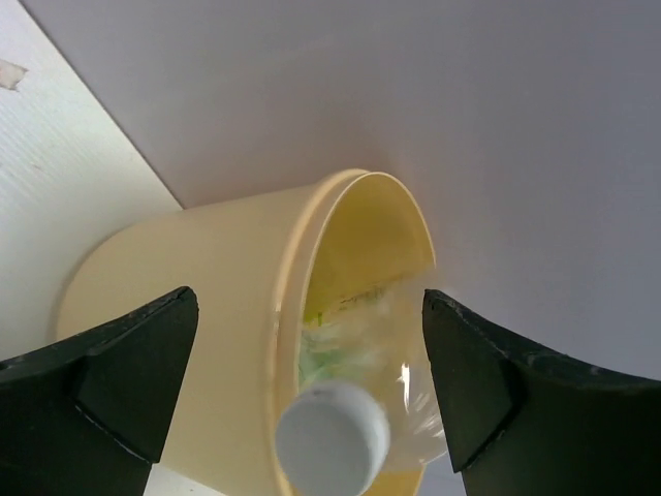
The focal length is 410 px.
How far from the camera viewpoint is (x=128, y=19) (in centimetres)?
28.4

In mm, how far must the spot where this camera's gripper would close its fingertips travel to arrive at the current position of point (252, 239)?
81

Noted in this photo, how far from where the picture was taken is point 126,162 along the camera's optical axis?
1.217 feet

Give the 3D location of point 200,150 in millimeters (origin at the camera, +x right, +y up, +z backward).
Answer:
(-107, 89, -354)

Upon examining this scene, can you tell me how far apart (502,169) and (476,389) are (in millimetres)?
213

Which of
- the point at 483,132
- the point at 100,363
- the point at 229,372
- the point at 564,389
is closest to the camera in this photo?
the point at 564,389

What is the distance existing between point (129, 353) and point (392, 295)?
272mm

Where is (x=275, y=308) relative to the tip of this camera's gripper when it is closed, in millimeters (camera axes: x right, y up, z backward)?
(-16, -8, -32)

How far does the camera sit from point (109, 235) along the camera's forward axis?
0.356 m

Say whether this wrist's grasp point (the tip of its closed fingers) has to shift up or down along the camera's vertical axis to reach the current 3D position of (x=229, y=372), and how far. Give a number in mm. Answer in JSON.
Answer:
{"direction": "down", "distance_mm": 38}

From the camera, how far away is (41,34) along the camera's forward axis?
314mm

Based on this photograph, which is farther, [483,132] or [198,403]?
[483,132]

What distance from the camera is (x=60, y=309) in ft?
1.031

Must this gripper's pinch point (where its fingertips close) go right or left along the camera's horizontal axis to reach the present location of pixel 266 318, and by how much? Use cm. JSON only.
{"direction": "left", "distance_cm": 2.0}

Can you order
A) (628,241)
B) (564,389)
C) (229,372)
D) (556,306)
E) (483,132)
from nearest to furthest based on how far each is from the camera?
1. (564,389)
2. (229,372)
3. (483,132)
4. (628,241)
5. (556,306)

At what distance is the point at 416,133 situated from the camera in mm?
274

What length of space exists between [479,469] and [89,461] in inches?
3.38

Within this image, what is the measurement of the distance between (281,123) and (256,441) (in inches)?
8.74

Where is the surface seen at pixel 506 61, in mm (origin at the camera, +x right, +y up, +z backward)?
(102, 106, -223)

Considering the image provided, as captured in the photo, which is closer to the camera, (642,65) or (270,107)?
(642,65)

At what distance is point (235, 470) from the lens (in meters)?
0.185

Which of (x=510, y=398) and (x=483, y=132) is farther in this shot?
(x=483, y=132)

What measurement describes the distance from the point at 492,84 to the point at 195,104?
0.217m

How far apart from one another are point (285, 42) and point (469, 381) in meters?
0.237

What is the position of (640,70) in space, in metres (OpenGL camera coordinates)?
(0.163, 0.093, -0.206)

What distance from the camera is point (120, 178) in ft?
1.199

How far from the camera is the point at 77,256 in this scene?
331mm
